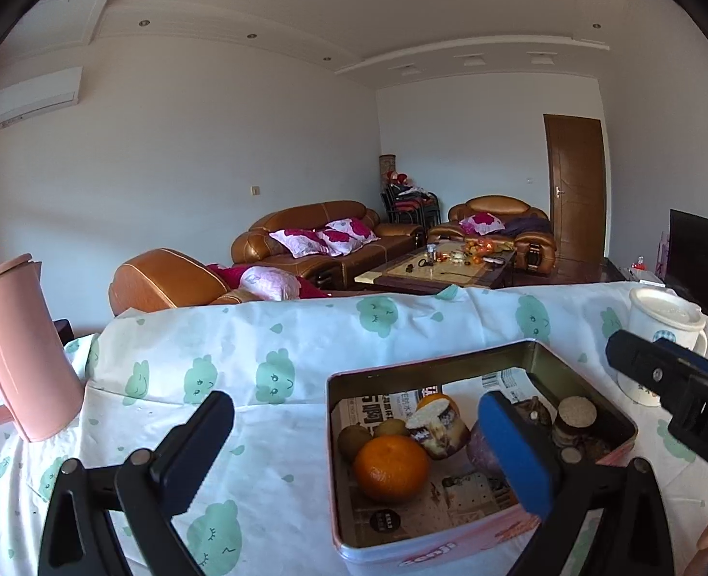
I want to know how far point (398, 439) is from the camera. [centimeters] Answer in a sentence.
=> Measured from the camera, point (398, 439) is 16.7 centimeters away.
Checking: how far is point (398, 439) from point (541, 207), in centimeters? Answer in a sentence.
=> Between point (398, 439) and point (541, 207), the distance is 437.6 centimeters.
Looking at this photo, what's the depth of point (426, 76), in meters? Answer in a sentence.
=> In camera coordinates, point (426, 76) has a depth of 3.580 meters.
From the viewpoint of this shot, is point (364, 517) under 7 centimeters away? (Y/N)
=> N
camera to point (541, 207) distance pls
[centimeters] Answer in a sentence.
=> Relative to the camera, point (541, 207) sits at a depth of 345.3 centimeters.
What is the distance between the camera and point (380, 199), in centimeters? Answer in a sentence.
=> From the viewpoint of this photo, point (380, 199) is 443.5 centimeters away.
